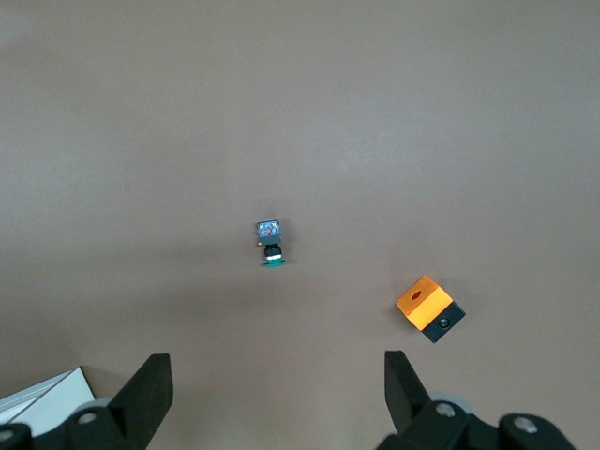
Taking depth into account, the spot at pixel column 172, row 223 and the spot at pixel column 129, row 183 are 10.1 centimeters apart.
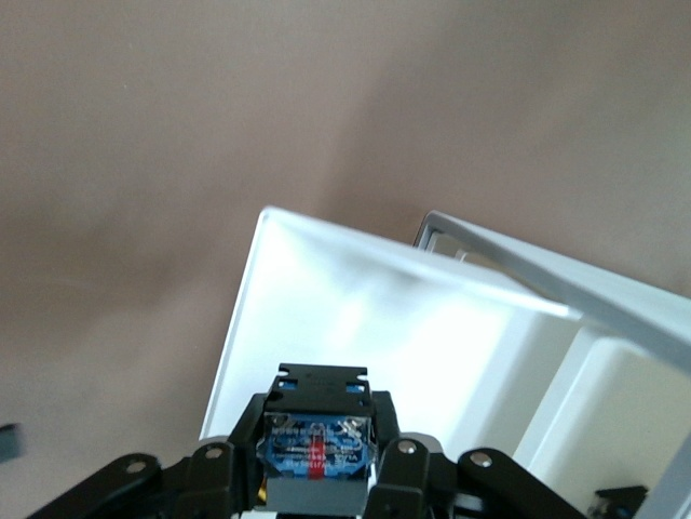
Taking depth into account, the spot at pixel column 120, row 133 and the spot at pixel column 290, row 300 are 20.7 centimeters apart.
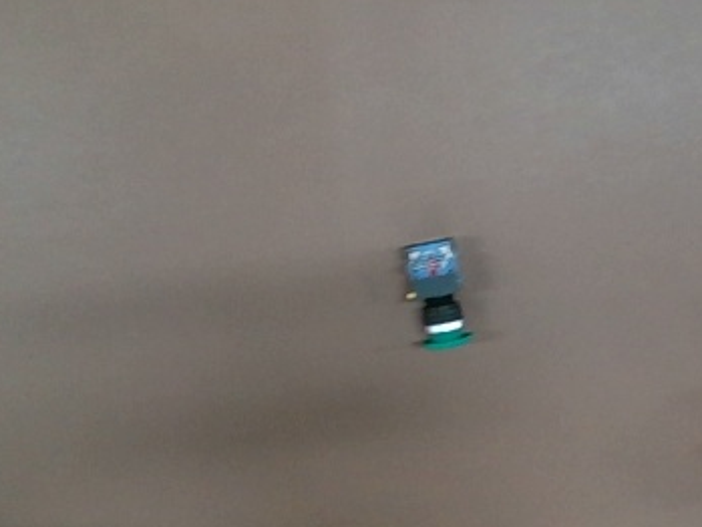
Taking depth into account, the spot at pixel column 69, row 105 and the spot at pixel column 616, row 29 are 39.9 centimeters apart.
